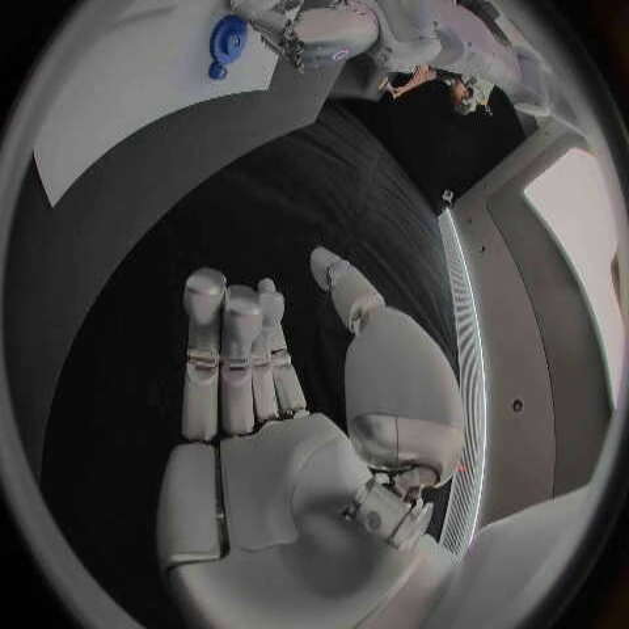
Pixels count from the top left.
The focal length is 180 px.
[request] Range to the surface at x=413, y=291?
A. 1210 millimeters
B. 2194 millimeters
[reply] A.
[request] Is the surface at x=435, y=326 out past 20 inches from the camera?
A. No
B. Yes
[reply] B.
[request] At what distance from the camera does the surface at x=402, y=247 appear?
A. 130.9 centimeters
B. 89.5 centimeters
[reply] A.
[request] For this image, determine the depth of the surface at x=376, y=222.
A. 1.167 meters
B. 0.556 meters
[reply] A.
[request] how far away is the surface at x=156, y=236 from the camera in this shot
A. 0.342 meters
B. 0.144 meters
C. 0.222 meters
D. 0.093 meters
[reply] C.
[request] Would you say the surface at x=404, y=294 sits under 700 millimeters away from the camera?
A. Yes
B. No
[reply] B.
